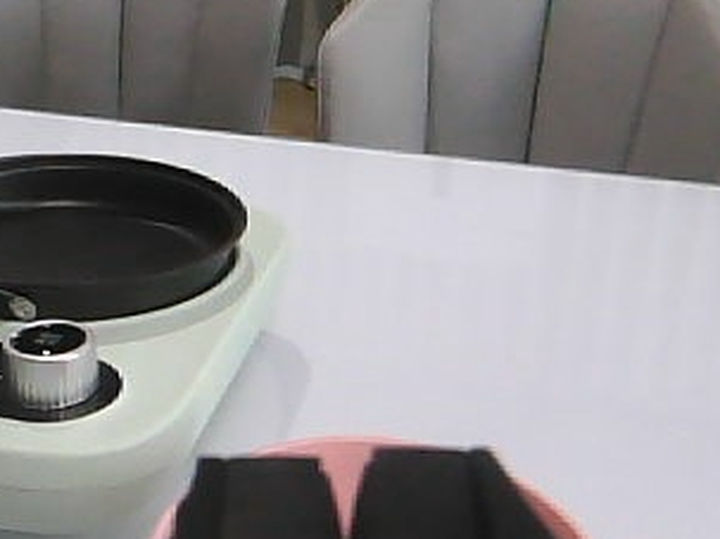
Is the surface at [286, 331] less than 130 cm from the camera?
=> yes
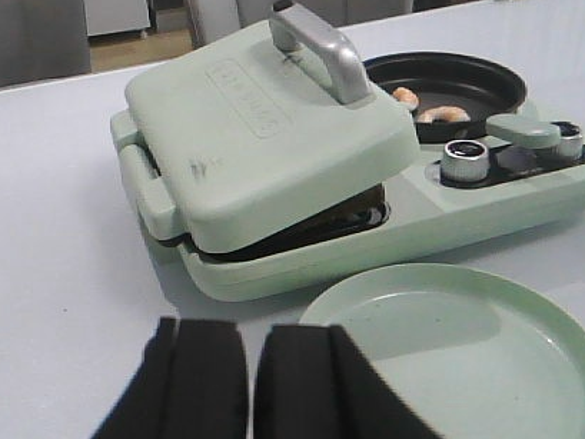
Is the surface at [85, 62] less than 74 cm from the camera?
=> no
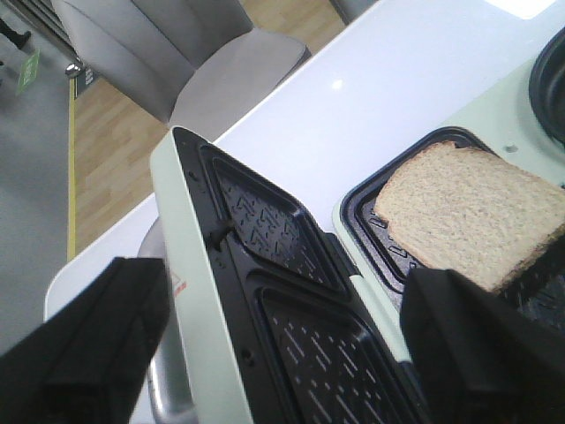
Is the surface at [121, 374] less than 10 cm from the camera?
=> yes
